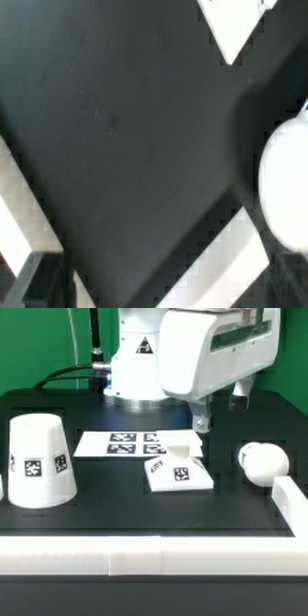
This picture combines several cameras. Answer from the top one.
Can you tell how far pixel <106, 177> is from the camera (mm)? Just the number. 200
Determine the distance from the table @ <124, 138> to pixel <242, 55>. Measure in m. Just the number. 0.110
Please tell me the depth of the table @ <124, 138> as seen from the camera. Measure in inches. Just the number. 7.6
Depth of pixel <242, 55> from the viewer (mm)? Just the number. 187
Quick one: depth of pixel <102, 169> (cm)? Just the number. 19.8
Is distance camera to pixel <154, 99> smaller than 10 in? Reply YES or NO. YES
